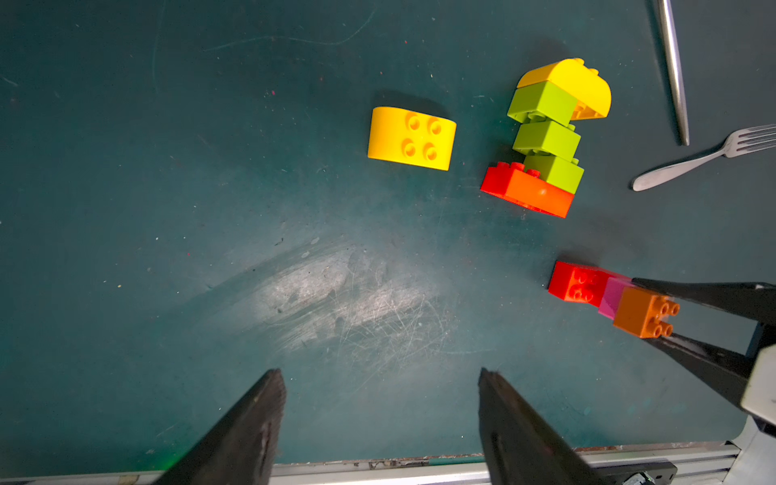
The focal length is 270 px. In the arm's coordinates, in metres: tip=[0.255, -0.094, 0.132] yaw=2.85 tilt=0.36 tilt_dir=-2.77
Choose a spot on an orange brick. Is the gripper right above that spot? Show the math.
Orange brick: pixel (645, 310)
Going straight down, the gripper lands at: (338, 263)
Gap right in the image ≈ 0.224 m
Gap up in the image ≈ -0.034 m
Image right, in the arm's axes = (cos(yaw), sin(yaw)) = (cos(2.85), sin(2.85)) = (-0.958, 0.287)
Image up, in the arm's axes = (-sin(yaw), cos(yaw)) = (-0.287, -0.958)
Move = gap right × image right + gap up × image up = 0.224 × (-0.958, 0.287) + (-0.034) × (-0.287, -0.958) = (-0.205, 0.097) m
Target = tip + move = (0.255, -0.094) + (-0.205, 0.097) = (0.050, 0.003) m
Distance to move = √((-0.205)² + 0.097²) = 0.227 m
Lined up (within 0.02 m)? 0.227 ≥ 0.02, so no
